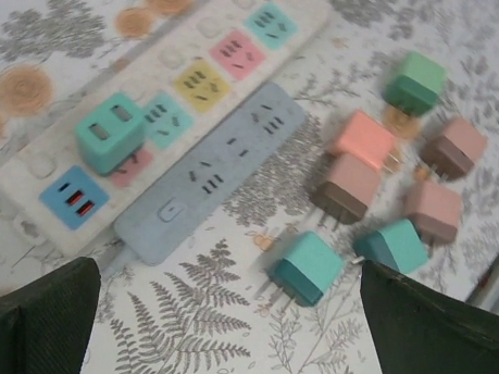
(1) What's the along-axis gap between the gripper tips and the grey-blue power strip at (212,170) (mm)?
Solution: 147 mm
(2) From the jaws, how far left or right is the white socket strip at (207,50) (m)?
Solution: 0.018 m to the left
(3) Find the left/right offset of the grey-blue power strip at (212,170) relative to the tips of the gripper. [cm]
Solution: 1.2 cm to the left
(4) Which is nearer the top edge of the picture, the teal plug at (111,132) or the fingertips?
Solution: The teal plug at (111,132)
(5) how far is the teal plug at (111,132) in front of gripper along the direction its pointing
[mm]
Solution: 120 mm
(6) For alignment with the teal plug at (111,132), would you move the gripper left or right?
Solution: Left
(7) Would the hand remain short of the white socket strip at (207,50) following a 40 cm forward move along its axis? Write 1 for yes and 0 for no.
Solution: 0
